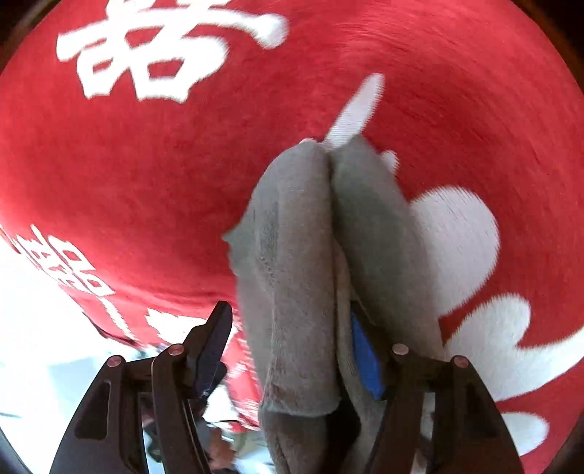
Q: From where the camera stands, is the spot at pixel x=399, y=360 or the spot at pixel x=179, y=210 closer?
A: The spot at pixel x=399, y=360
Q: More than 200 mm between the camera and the grey garment at x=303, y=262?
A: No
Q: please estimate depth for the spot at pixel x=305, y=357
A: 85 mm
Q: Note to self: check how much farther the spot at pixel x=197, y=173 is from the camera than the spot at pixel x=165, y=112.
A: 71 mm
Q: Tell me how far it is between the grey garment at x=303, y=262 and the spot at pixel x=256, y=81.
A: 157 mm
